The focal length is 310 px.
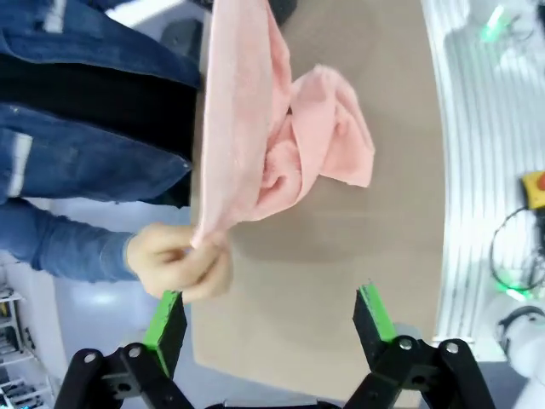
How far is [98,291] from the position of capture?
2.341m

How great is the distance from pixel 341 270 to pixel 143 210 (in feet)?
5.859

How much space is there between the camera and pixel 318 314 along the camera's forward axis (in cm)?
64.0

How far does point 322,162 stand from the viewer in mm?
615

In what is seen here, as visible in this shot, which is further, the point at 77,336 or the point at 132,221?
the point at 77,336

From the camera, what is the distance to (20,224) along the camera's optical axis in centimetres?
40.3

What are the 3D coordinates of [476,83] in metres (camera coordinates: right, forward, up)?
(0.518, 0.614, 0.320)

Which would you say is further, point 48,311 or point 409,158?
point 48,311

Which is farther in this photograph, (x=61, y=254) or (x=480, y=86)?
(x=480, y=86)

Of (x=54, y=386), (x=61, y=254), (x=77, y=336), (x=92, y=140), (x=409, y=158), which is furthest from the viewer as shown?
(x=54, y=386)

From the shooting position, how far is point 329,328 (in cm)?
63.0

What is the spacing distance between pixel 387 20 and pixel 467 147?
35.5cm

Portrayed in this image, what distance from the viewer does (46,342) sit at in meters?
2.819

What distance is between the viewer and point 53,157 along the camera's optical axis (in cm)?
44.7

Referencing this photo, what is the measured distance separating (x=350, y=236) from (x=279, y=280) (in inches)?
7.38

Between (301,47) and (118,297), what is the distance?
230.0 centimetres

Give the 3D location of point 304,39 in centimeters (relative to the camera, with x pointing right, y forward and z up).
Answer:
(7.8, 66.0, 40.6)

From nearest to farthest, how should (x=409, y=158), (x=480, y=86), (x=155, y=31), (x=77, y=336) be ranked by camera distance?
(x=409, y=158) < (x=480, y=86) < (x=155, y=31) < (x=77, y=336)

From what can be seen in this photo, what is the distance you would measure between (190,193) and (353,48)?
575mm

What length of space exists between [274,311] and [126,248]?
1.420 feet

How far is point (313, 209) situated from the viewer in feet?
2.123

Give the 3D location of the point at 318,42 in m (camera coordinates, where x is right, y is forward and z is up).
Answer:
(0.110, 0.644, 0.390)

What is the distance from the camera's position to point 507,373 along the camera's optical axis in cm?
118.2
